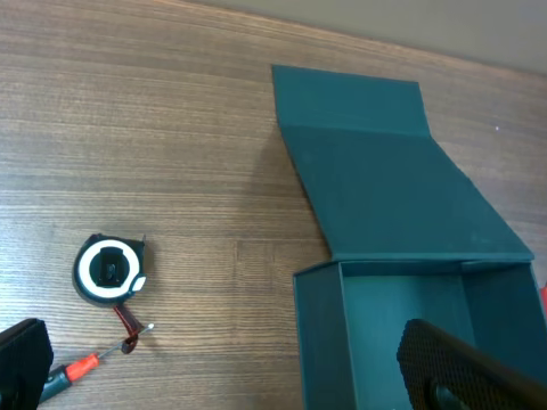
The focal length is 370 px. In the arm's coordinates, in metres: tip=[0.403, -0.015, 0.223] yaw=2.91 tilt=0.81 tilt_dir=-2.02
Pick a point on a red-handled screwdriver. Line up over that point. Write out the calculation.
Red-handled screwdriver: at (68, 374)
Where the gripper would land: (165, 333)
Offset right in the image ≈ -0.071 m
Offset up in the image ≈ -0.029 m
Image right, in the arm's axes = (cos(yaw), sin(yaw)) = (cos(2.91), sin(2.91)) = (-0.973, 0.230)
Image up, in the arm's axes = (-sin(yaw), cos(yaw)) = (-0.230, -0.973)
Move = offset right × image right + offset up × image up = -0.071 × (-0.973, 0.230) + (-0.029) × (-0.230, -0.973) = (0.076, 0.012) m
New position = tip + move = (0.403, -0.015) + (0.076, 0.012) = (0.479, -0.003) m
Length of the move = √(0.076² + 0.012²) = 0.077 m
Already lined up (within 0.02 m)? 0.077 ≥ 0.02, so no
